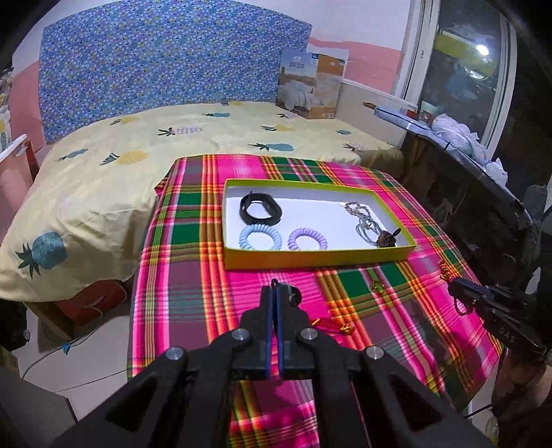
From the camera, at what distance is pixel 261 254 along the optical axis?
219 millimetres

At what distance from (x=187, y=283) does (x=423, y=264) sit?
0.361 meters

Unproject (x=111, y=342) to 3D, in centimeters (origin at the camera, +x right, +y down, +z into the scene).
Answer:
(-56.5, 36.9, 51.0)

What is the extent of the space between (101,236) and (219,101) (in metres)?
1.295

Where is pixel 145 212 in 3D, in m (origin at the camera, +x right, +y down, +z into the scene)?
(-0.289, -0.054, 0.418)

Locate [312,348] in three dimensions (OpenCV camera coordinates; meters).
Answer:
(0.015, 0.042, 0.071)

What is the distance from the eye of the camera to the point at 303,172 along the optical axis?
0.450 metres

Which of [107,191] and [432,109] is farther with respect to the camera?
[432,109]

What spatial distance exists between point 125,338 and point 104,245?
0.394m

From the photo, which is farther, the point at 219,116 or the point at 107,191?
the point at 219,116

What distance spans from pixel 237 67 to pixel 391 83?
1095mm

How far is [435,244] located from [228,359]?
0.455 meters

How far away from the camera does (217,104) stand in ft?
3.976

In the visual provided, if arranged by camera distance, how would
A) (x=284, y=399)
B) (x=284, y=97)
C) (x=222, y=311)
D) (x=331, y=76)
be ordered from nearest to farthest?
1. (x=284, y=399)
2. (x=222, y=311)
3. (x=331, y=76)
4. (x=284, y=97)

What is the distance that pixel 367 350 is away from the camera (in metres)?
0.066

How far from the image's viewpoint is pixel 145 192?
428mm

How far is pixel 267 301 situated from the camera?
0.351ft

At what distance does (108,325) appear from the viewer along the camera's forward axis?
0.547m

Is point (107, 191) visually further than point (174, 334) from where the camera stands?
Yes

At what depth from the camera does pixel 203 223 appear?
27.9 cm

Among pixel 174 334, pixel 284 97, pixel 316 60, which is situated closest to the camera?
pixel 174 334

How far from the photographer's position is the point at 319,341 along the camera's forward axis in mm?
73

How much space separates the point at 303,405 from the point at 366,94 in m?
1.683
